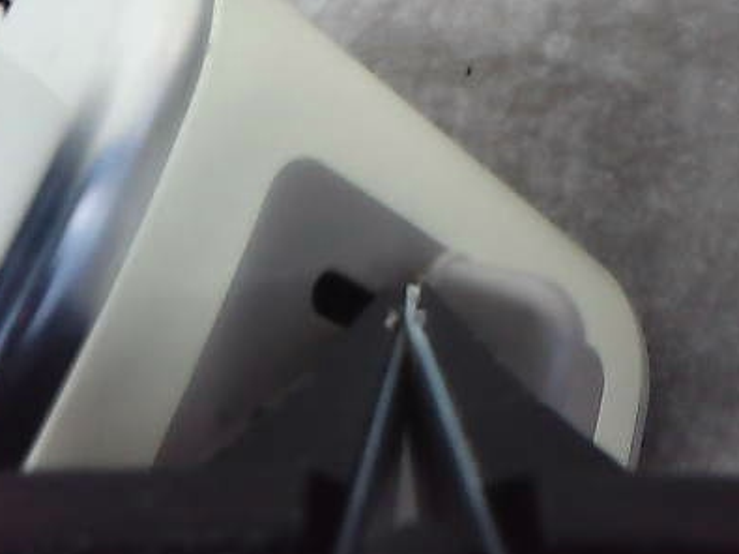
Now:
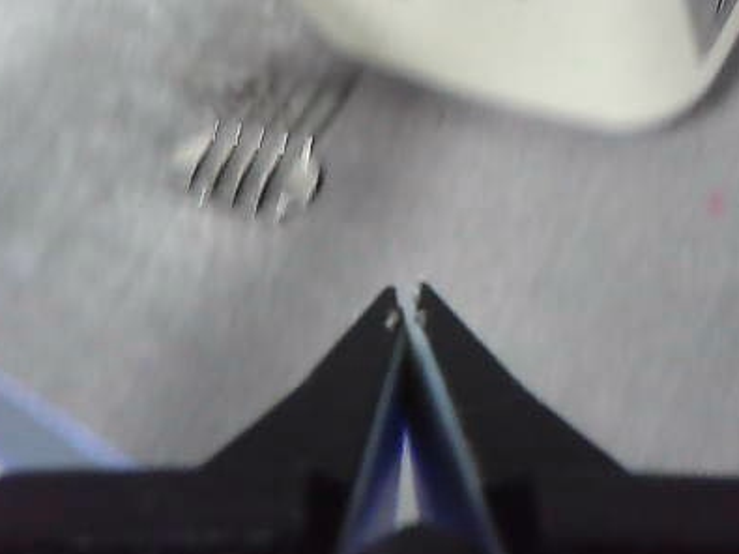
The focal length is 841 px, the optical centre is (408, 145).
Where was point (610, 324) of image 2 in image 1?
out of view
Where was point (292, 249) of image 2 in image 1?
out of view
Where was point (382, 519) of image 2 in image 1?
on the gripper
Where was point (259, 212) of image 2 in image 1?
out of view
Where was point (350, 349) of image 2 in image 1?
on the gripper
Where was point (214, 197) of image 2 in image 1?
out of view
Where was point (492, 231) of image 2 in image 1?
out of view
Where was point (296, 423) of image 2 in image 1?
on the gripper
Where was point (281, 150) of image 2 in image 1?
out of view
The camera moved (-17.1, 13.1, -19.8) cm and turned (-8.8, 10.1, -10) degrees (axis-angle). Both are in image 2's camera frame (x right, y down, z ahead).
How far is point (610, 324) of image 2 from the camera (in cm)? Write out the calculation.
Match in image 1: out of view, so can't triangulate
Estimated depth ≈ 40.1 cm
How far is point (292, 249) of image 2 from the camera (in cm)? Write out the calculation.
Match in image 1: out of view, so can't triangulate
Estimated depth ≈ 49.2 cm
